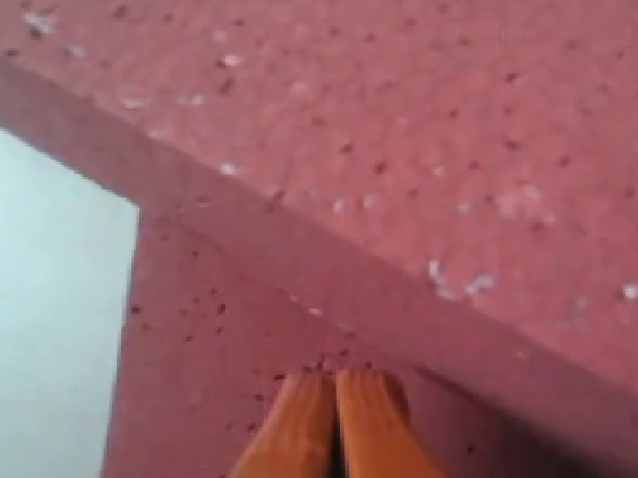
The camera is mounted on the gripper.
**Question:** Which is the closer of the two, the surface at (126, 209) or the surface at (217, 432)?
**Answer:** The surface at (217, 432)

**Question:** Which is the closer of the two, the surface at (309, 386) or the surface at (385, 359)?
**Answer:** The surface at (309, 386)

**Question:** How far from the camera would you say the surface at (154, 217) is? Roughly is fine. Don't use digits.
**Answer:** Sixteen centimetres

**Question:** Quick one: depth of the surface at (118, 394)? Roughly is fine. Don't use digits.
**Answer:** Sixteen centimetres

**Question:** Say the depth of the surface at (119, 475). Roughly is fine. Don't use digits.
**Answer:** Sixteen centimetres

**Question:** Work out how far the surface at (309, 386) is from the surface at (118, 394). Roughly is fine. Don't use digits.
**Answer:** Seven centimetres

